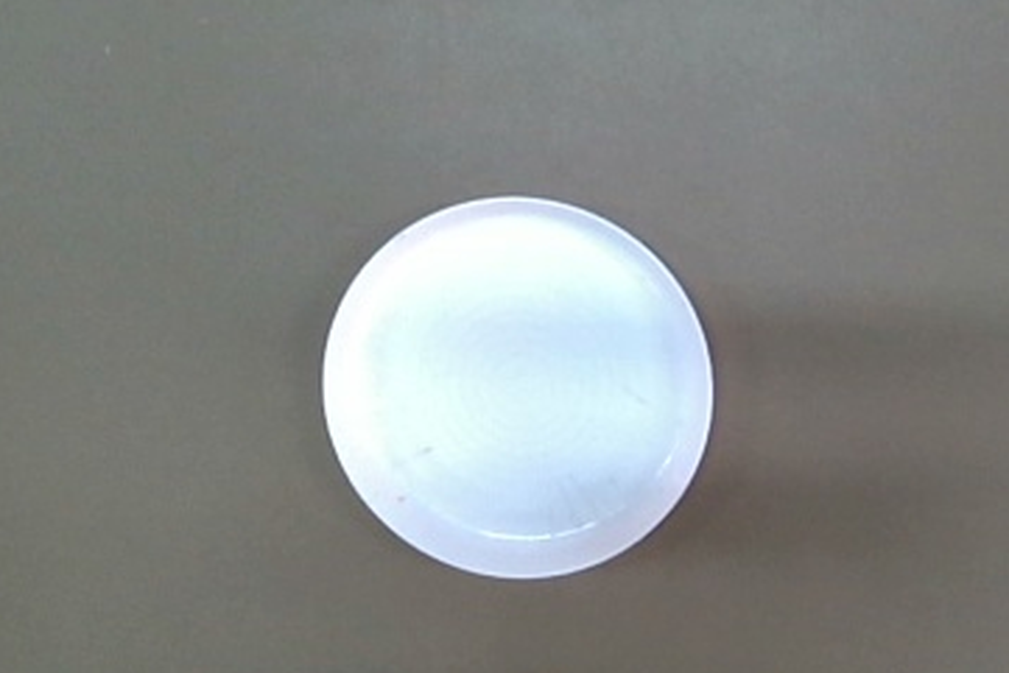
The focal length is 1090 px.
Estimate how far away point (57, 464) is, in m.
0.544
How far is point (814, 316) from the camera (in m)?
0.522
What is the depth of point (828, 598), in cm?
54.5
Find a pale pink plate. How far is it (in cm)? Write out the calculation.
Location: (515, 386)
Edges: (379, 249), (656, 525)
Apparent size = sqrt((656 - 379)^2 + (525 - 249)^2) = 391 px
True size ≈ 18.6 cm
Distance = focal length * true size / apparent size = 1090 * 18.6 / 391 = 51.9 cm
